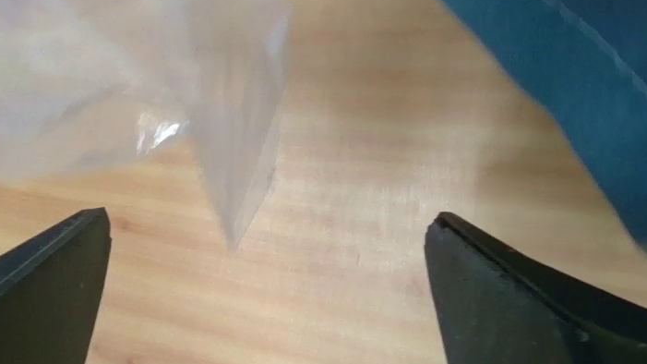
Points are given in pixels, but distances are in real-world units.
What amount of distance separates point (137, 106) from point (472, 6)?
0.14 m

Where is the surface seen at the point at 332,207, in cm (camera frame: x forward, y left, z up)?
(19.2, -0.2, -0.8)

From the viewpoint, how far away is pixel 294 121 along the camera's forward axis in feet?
0.61

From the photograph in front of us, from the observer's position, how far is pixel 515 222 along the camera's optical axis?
0.17 m

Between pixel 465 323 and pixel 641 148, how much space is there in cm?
4.7

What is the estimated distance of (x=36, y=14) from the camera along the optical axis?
0.707ft

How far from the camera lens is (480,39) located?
4.66 inches

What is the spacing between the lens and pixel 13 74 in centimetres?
23.1

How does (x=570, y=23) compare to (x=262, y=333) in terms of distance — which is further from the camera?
(x=262, y=333)

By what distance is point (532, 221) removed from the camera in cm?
16.9

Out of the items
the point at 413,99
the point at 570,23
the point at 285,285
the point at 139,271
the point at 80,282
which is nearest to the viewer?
the point at 570,23

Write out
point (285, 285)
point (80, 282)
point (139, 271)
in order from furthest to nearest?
point (139, 271)
point (285, 285)
point (80, 282)

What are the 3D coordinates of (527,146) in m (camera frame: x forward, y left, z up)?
(0.162, -0.053, 0.010)

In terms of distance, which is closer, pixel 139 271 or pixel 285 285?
pixel 285 285

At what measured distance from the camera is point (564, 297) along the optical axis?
9.5 cm

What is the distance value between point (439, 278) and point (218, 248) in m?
0.10

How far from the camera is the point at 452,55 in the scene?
0.16 m

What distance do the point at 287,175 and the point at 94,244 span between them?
7.5 cm

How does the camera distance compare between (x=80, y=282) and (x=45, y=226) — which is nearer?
(x=80, y=282)

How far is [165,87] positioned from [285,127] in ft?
0.16

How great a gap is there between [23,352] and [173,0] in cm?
12.9

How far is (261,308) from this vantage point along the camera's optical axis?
0.713ft

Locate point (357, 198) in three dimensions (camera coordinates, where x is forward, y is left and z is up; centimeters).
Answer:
(18.8, -1.0, -0.5)
